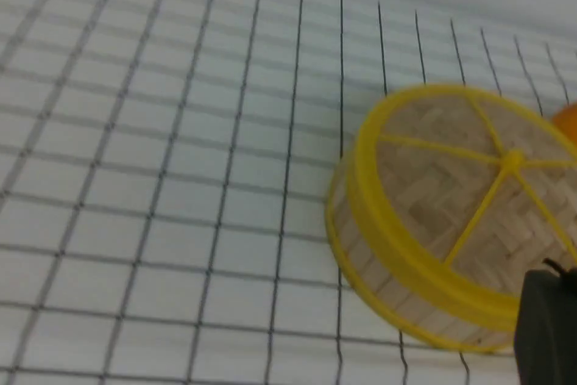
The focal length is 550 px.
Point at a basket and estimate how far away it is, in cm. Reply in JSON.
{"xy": [467, 196], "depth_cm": 39.3}
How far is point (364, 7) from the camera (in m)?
0.670
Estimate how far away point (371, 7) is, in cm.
67.6
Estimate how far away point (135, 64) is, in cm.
49.7
